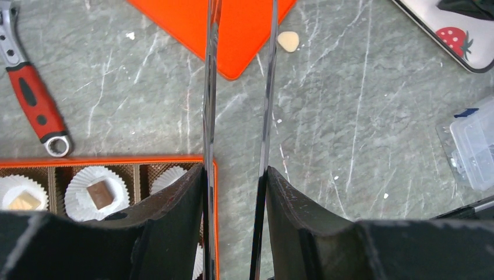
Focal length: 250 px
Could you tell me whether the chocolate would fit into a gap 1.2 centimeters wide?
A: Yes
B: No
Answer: B
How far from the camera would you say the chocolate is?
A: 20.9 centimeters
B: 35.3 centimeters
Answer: B
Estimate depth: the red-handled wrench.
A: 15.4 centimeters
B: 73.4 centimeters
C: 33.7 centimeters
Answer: C
